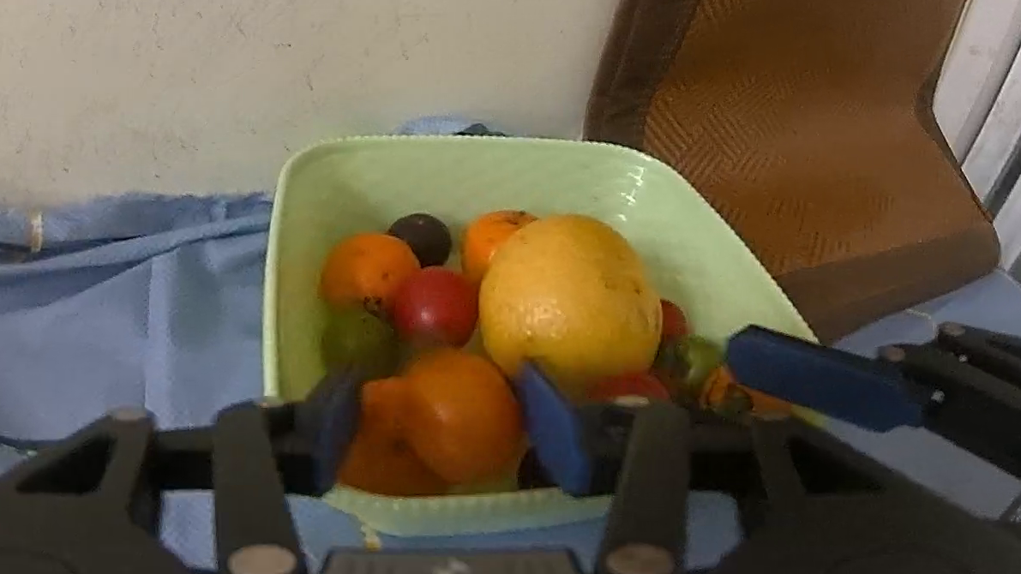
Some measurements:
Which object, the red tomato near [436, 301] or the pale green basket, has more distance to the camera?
The pale green basket
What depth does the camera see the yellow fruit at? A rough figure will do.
181 millimeters
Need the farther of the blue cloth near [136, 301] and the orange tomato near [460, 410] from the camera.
The blue cloth
